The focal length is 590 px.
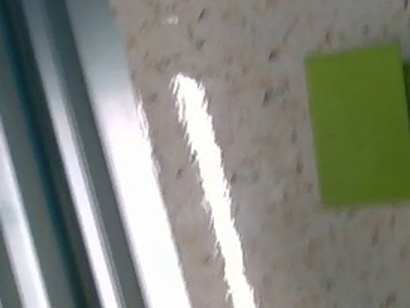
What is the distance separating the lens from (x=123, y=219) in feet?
0.56

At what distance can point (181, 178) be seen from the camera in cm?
16.2

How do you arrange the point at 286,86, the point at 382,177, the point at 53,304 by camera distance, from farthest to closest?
1. the point at 53,304
2. the point at 286,86
3. the point at 382,177

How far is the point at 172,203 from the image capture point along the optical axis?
163 mm

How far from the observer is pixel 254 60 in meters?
0.15

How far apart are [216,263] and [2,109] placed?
7.9 cm

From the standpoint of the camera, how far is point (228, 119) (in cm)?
15.6

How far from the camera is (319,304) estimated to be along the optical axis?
15.0cm

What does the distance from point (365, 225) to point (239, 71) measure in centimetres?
5.1

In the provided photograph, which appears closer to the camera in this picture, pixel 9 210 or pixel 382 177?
pixel 382 177

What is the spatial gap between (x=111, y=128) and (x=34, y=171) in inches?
1.17

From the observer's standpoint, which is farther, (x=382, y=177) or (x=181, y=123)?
(x=181, y=123)

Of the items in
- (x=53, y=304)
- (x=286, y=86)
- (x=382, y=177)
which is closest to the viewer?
(x=382, y=177)

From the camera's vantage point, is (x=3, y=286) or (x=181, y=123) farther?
(x=3, y=286)

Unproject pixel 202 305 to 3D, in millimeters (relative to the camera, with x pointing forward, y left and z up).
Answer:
(161, 0, -42)

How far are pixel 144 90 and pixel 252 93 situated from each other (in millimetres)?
31

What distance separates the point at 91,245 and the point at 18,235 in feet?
0.08

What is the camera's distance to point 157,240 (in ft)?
0.54

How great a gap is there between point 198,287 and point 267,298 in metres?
0.02

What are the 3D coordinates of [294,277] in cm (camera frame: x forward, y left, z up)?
(15.2, -2.3, -3.2)

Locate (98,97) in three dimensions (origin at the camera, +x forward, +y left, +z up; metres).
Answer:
(0.170, 0.030, 0.016)

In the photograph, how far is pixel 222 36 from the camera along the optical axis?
6.11 inches

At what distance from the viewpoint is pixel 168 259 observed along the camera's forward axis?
0.17 meters
